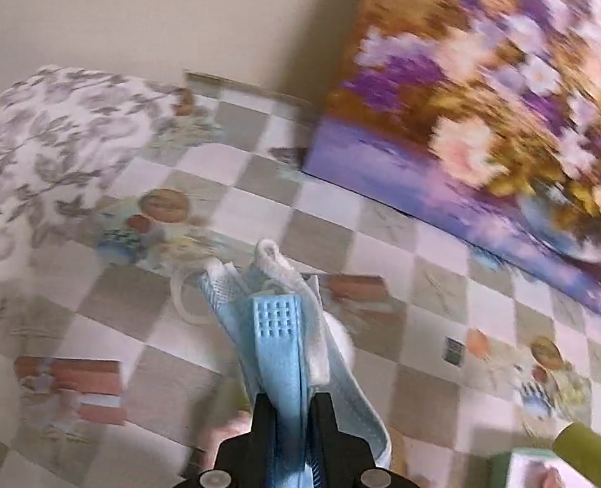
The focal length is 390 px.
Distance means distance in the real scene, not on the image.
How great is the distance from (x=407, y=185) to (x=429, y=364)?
18.9 centimetres

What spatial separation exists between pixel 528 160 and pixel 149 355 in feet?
1.327

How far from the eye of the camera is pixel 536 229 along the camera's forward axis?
39.1 cm

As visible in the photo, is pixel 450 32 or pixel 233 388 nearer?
pixel 233 388

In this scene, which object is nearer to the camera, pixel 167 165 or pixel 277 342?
pixel 277 342

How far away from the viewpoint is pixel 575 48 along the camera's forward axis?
0.281 m

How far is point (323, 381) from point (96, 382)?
20.9 cm

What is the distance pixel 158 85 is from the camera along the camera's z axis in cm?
48.6

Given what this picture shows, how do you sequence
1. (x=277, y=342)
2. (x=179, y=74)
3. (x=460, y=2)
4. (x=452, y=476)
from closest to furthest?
(x=277, y=342) < (x=452, y=476) < (x=460, y=2) < (x=179, y=74)

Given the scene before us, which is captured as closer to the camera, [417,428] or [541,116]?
[417,428]

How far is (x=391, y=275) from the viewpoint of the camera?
14.43 inches

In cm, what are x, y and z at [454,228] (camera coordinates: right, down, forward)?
(17.4, -2.1, 41.7)

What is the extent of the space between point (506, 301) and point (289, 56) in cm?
38.6

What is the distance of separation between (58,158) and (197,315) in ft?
0.837

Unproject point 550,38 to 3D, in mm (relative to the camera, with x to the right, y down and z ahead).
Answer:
(241, -212, 285)

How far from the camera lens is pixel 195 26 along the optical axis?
0.443m

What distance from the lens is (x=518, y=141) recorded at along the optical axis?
350 mm

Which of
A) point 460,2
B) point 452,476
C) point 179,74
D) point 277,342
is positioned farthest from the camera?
point 179,74

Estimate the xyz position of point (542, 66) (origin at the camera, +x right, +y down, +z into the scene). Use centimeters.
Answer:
(23.6, -18.5, 30.3)

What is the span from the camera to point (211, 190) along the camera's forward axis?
15.05 inches

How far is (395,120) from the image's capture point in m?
0.372

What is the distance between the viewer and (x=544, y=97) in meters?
0.318

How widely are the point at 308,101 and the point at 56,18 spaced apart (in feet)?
1.419
